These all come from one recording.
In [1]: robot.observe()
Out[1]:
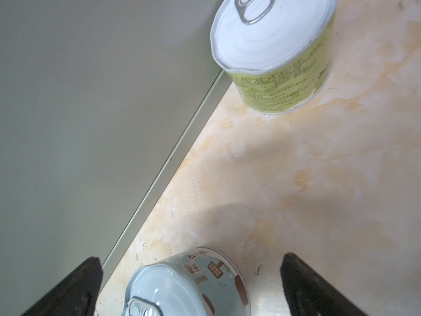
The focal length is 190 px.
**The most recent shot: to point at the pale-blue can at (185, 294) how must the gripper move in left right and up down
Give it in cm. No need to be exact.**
0 to the left, 3 down

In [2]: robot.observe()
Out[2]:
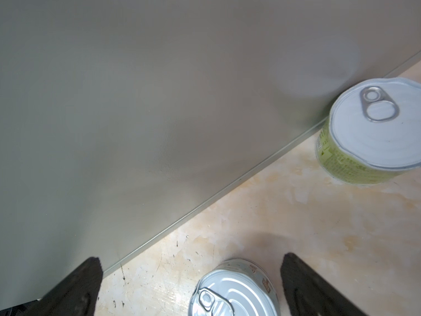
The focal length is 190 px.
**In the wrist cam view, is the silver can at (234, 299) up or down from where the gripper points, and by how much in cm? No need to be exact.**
8 down

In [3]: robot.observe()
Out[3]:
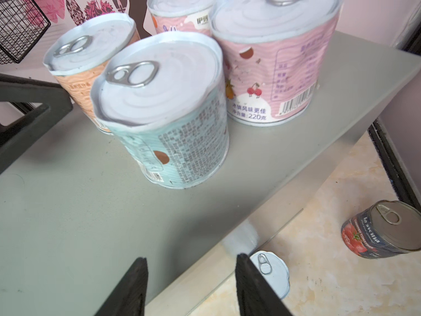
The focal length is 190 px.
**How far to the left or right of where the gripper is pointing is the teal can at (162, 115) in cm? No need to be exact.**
1 to the left

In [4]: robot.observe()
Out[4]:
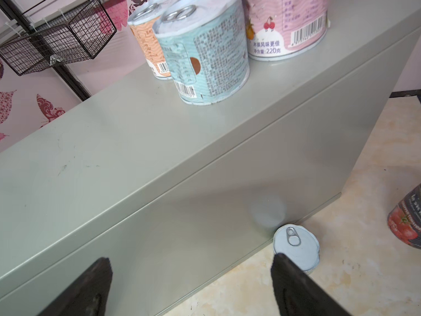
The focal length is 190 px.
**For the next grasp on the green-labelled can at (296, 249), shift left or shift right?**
right

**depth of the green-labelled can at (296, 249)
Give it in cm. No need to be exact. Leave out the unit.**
33

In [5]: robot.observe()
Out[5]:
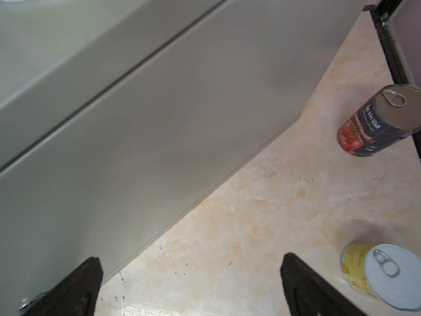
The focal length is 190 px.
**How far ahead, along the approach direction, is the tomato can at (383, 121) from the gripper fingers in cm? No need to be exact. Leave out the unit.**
20

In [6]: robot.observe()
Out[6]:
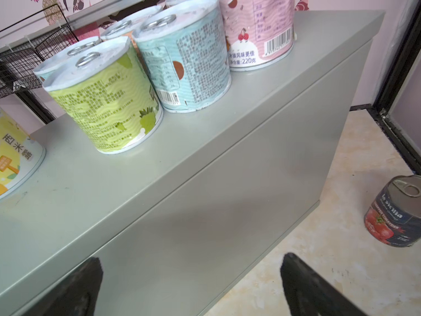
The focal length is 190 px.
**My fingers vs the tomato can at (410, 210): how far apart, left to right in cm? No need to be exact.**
33 to the right

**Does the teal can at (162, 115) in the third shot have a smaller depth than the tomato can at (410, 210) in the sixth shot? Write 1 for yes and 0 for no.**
1

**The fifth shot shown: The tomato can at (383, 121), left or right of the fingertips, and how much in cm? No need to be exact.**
29 to the right

